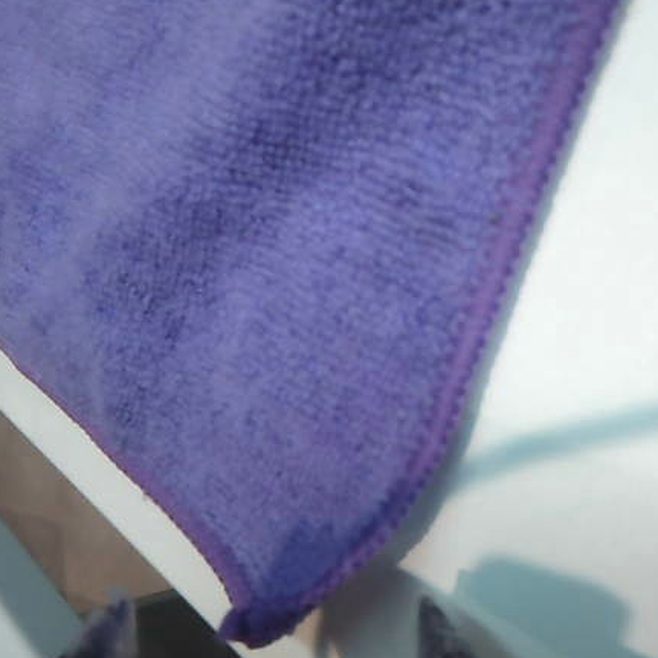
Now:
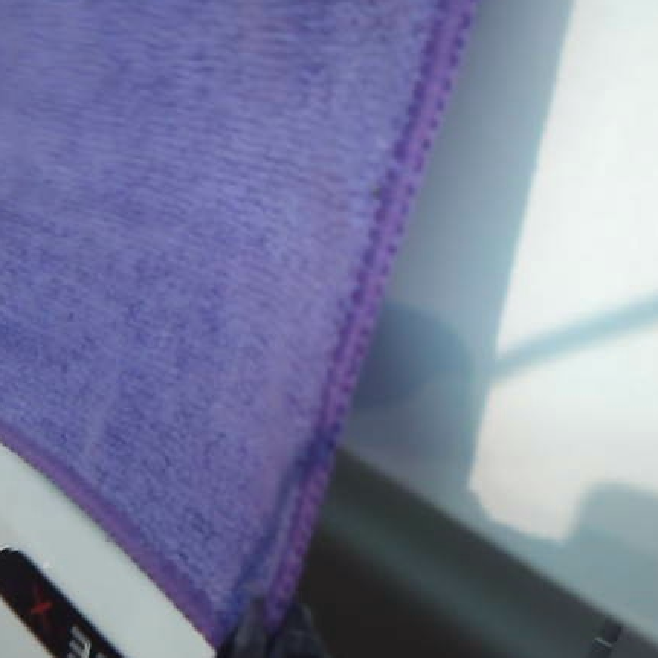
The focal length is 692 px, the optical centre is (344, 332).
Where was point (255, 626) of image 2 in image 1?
on the gripper
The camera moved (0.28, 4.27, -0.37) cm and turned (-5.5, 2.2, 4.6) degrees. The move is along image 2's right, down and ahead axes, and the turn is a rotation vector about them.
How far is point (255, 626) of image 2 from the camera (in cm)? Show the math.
Same point in image 1: it moves with the camera, so can't triangulate
Depth by eye ≈ 8.8 cm
